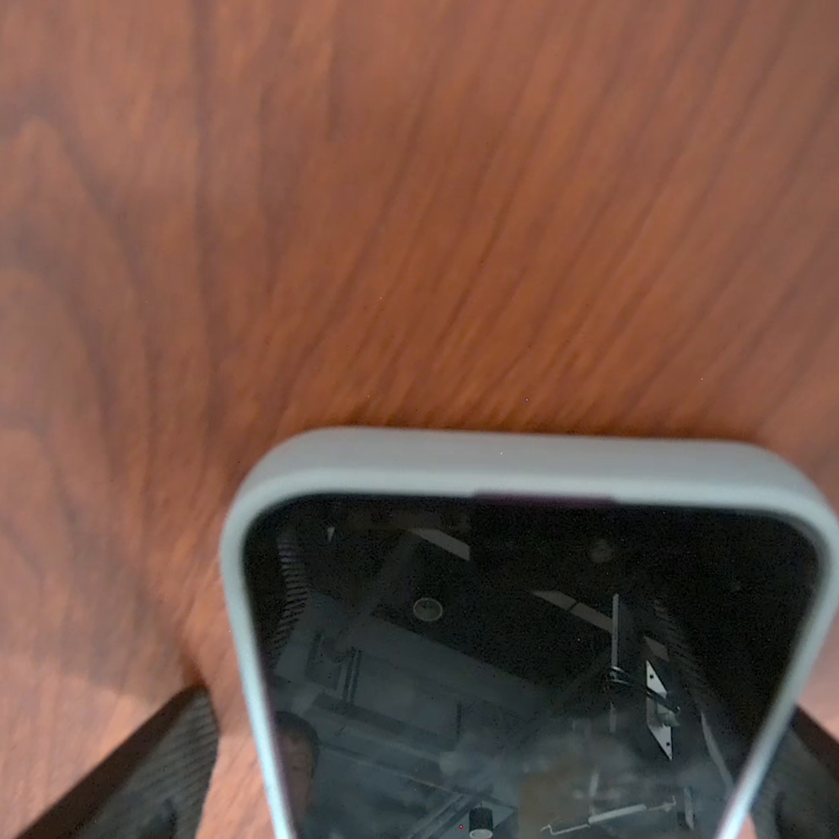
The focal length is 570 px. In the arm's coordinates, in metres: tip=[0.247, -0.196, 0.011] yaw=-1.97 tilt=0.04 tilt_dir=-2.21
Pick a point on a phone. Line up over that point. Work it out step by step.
Phone: at (637, 589)
Going straight down, the gripper lands at: (484, 697)
Error right in the picture ≈ 0.018 m
Error up in the picture ≈ 0.035 m
Picture right, in the arm's axes = (cos(yaw), sin(yaw)) = (cos(-1.97), sin(-1.97)) = (-0.389, -0.921)
Picture up, in the arm's axes = (-sin(yaw), cos(yaw)) = (0.921, -0.389)
Move = error right × picture right + error up × picture up = 0.018 × (-0.389, -0.921) + 0.035 × (0.921, -0.389) = (0.025, -0.030) m
Target = tip + move = (0.247, -0.196) + (0.025, -0.030) = (0.272, -0.226) m
Length of the move = √(0.025² + (-0.030)²) = 0.039 m
Lined up to begin with (within 0.02 m)? 0.039 ≥ 0.02, so no
